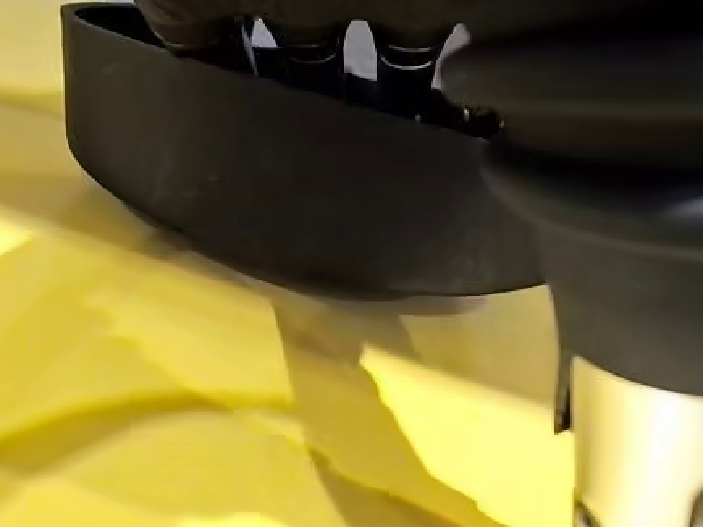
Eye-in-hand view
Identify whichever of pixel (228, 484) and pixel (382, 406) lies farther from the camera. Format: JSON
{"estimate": "pixel (382, 406)"}
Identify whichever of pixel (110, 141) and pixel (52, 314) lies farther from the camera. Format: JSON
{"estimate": "pixel (110, 141)"}
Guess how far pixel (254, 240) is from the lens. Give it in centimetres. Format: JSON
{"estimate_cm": 12.6}
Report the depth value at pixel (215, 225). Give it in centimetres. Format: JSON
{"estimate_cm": 12.7}
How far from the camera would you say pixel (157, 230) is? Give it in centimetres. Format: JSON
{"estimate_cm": 14.2}
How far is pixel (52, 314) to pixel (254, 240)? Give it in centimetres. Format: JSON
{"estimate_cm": 4.6}
